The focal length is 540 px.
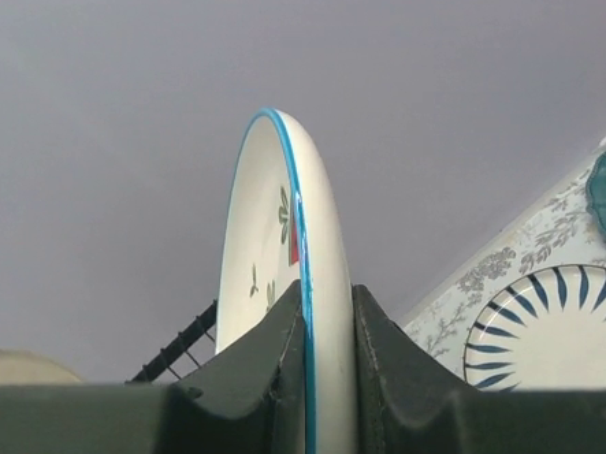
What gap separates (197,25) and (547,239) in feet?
1.490

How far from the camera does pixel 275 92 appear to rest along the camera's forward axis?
53.6cm

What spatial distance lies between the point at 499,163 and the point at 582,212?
0.112 m

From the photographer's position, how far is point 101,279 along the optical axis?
0.573 meters

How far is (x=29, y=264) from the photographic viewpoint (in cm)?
54.2

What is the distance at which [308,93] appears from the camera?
54.5 cm

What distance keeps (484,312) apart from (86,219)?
435mm

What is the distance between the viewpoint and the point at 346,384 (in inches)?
4.32

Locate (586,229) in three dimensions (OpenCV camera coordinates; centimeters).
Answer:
(32.7, 0.2, 59.8)

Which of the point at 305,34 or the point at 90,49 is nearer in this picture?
the point at 90,49

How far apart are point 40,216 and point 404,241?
1.308 ft

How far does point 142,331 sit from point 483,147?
450 mm

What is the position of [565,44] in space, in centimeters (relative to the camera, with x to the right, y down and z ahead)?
(30.6, -21.2, 60.2)

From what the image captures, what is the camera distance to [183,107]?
0.518 meters

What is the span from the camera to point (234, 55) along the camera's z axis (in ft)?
1.670

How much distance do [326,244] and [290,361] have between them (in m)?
0.038

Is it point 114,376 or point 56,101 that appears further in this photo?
point 114,376

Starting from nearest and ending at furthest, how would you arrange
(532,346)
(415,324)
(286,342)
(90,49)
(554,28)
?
(286,342) → (90,49) → (532,346) → (554,28) → (415,324)

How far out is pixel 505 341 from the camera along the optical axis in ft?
1.848

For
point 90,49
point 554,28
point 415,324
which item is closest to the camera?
point 90,49

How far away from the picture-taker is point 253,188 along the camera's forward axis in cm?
24.2

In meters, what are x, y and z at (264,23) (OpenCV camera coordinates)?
(-0.035, -0.190, 0.504)
